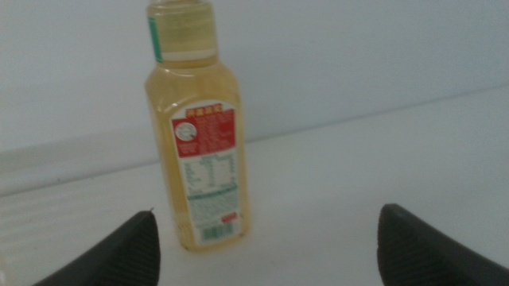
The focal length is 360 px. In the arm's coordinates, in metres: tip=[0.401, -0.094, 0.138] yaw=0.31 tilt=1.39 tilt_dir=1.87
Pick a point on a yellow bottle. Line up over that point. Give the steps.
Yellow bottle: pixel (196, 136)
Going straight down, the gripper lands: below the picture
Error right in the picture ≈ -0.039 m
Error up in the picture ≈ 0.113 m
Picture right, in the arm's axes = (cos(yaw), sin(yaw)) = (cos(0.31), sin(0.31)) = (0.952, 0.305)
Picture up, in the arm's axes = (-sin(yaw), cos(yaw)) = (-0.305, 0.952)
Move = error right × picture right + error up × picture up = -0.039 × (0.952, 0.305) + 0.113 × (-0.305, 0.952) = (-0.072, 0.096) m
Target = tip + move = (0.401, -0.094) + (-0.072, 0.096) = (0.329, 0.002) m
Length of the move = √((-0.072)² + 0.096²) = 0.120 m
Lined up before the move (within 0.02 m)? 0.120 ≥ 0.02, so no
